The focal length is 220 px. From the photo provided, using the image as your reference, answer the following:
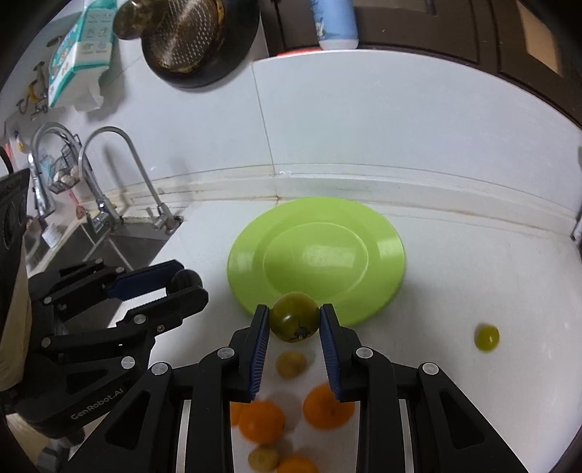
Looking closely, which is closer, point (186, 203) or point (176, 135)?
point (176, 135)

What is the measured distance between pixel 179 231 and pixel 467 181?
0.52 meters

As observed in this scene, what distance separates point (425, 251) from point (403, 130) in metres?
0.18

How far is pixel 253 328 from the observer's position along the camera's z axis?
9.4 cm

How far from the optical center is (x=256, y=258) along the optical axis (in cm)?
28.8

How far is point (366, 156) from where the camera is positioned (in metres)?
0.31

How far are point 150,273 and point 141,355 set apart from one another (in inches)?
2.92

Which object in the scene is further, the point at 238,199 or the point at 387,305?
the point at 238,199

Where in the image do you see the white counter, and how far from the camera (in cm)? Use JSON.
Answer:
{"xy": [473, 284], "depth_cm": 21.4}

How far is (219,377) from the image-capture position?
62 millimetres

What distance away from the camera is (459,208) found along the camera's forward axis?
30.1 cm

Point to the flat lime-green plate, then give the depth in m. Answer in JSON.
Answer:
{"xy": [317, 254], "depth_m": 0.284}

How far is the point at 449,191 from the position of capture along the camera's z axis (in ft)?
0.95

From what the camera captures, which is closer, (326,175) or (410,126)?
(410,126)

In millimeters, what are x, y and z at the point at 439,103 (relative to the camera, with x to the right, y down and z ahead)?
(203, -205, 213)

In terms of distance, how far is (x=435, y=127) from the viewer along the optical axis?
0.24 m

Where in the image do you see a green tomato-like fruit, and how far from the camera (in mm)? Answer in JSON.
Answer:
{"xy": [294, 317], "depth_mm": 108}

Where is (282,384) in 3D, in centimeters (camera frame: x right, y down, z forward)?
(-1.1, 12.5, 18.1)

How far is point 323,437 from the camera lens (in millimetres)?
140

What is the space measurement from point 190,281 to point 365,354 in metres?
0.11
